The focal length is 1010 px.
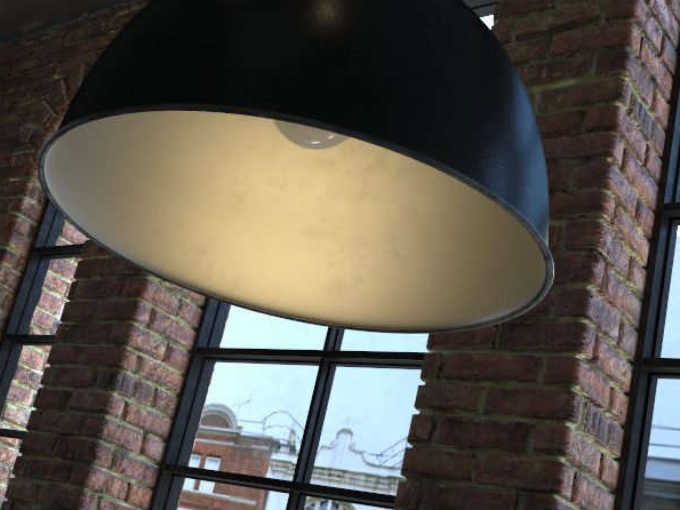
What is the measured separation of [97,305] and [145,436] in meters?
0.39

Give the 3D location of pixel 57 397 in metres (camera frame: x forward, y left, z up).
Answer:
(2.69, 0.77, -0.39)

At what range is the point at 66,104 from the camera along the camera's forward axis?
331 cm

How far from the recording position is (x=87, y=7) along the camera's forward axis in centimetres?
343

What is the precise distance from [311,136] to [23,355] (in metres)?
2.29

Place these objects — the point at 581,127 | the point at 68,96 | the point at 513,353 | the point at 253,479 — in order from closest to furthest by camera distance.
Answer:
the point at 513,353, the point at 581,127, the point at 253,479, the point at 68,96

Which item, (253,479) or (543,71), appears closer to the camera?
(543,71)

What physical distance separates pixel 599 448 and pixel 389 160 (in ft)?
3.18

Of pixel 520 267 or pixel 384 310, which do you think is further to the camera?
pixel 384 310

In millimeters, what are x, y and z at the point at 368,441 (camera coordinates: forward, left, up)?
(2436, -66, -446)

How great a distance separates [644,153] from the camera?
2.21m

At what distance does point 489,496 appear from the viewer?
1.89 m

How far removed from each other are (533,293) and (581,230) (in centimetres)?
101

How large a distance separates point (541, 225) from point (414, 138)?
0.18 meters

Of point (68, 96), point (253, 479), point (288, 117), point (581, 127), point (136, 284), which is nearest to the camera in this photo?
point (288, 117)

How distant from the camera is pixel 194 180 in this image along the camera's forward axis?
4.17 feet

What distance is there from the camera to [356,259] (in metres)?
1.30

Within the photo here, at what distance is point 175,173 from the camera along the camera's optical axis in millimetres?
1253

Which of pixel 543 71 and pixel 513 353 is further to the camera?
pixel 543 71

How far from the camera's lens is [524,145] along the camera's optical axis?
3.06ft

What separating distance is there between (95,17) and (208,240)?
7.83 feet

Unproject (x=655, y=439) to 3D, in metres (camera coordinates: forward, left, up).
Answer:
(2.09, -0.60, -0.36)

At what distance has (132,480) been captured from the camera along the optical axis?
2.64 meters
